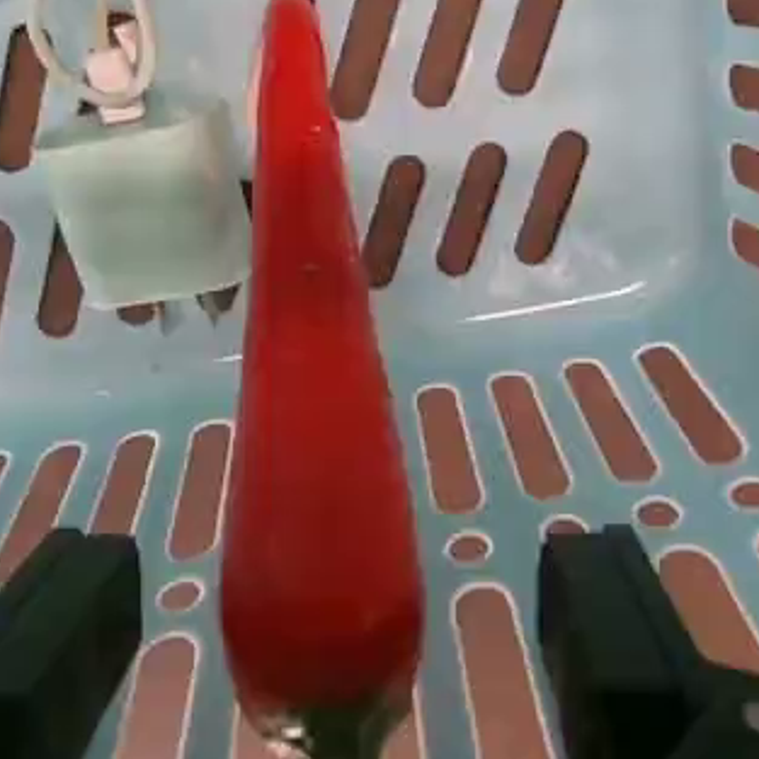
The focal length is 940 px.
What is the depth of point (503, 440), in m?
0.22
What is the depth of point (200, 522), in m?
0.20
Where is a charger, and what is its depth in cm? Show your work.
Pixel: (149, 202)
Endpoints: (129, 125), (170, 299)
Size in pixels = √((170 − 129)² + (299 − 125)²) = 179 px
Real size ≈ 4.4 cm
Distance from the camera = focal length × real size ÷ size in pixels = 940 × 4.4 ÷ 179 = 23.1 cm
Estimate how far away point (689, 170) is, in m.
0.25
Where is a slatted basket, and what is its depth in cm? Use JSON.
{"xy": [617, 352], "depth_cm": 24.7}
